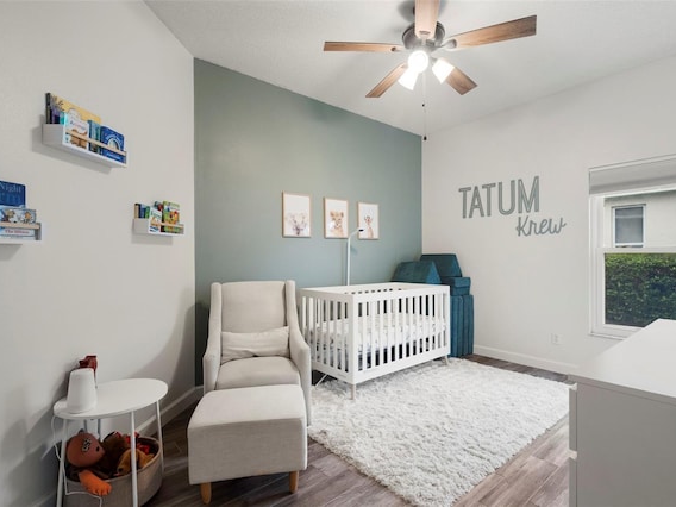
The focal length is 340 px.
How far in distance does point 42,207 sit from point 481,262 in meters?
3.74

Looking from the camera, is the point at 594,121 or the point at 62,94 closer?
the point at 62,94

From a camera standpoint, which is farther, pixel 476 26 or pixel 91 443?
pixel 476 26

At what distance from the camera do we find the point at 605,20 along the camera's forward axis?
216 centimetres

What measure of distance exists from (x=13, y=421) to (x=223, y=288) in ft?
4.45

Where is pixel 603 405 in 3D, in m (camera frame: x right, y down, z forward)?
(0.71, 0.40, 0.89)

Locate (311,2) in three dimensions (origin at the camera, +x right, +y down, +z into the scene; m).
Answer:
(-0.16, -1.51, 2.05)

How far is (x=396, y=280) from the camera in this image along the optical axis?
407 cm

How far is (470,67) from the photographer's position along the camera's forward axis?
2.74 metres

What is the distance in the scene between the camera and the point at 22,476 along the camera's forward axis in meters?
1.38

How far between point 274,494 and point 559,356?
2.90 m

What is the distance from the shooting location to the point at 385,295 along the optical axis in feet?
9.65

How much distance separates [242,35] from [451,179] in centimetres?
275

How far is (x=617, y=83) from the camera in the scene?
2.84m

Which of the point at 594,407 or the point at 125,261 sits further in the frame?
the point at 125,261

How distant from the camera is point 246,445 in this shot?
5.08 ft

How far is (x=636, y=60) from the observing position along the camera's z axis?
264 cm

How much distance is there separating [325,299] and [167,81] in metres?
1.98

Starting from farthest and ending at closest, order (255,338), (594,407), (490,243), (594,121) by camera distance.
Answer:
(490,243)
(594,121)
(255,338)
(594,407)

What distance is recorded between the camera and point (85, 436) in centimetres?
151

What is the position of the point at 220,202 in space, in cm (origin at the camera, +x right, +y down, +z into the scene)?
(-97, -42, 285)

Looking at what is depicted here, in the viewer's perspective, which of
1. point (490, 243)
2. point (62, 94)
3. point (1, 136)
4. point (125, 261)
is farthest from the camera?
point (490, 243)

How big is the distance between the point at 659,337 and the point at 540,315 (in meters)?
2.16
